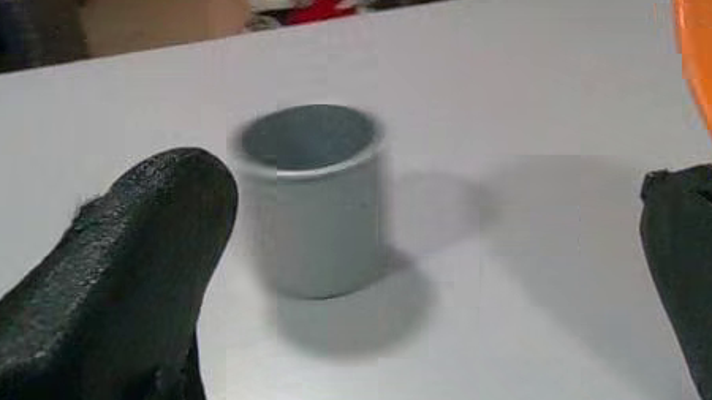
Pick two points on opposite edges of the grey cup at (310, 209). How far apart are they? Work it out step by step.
True size ≈ 10.5 cm
Endpoints: (305, 104), (315, 299)
Size in pixels = √((315 − 305)² + (299 − 104)²) = 195 px
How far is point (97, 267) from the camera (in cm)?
6.6
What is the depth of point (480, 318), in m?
0.303
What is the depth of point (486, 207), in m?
0.384
